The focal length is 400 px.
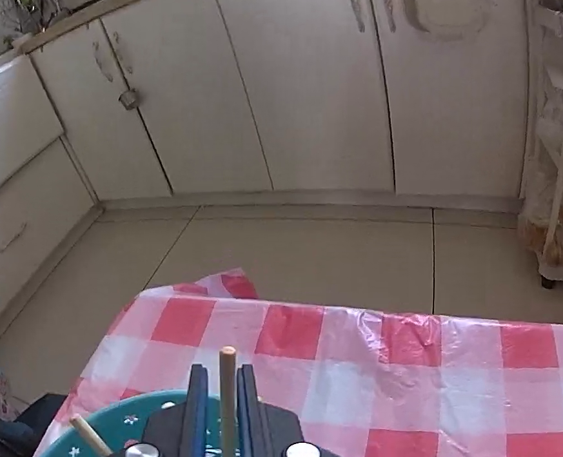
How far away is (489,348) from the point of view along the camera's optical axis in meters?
0.29

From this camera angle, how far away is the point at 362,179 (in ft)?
3.64

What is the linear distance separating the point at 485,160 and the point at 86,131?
4.091ft

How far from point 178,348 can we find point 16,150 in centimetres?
109.2

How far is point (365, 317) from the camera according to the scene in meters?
0.34

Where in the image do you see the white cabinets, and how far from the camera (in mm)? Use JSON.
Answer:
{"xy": [287, 95], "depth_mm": 1007}

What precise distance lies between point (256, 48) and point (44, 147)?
0.80 m

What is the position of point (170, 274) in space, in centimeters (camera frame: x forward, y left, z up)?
(112.8, 32.5, -13.2)

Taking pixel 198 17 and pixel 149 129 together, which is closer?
pixel 198 17

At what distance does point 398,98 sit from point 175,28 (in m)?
0.60

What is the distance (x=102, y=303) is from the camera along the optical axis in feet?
3.54

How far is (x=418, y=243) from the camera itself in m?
1.03

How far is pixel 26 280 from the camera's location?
1139 millimetres

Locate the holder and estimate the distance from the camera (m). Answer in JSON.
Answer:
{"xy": [120, 423], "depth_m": 0.142}

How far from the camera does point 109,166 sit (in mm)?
1322

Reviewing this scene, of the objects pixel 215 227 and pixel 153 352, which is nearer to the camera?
pixel 153 352

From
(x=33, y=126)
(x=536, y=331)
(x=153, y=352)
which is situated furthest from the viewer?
(x=33, y=126)

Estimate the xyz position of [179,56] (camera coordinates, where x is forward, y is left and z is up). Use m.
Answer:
(0.997, 0.262, 0.482)

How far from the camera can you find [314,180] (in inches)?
45.74
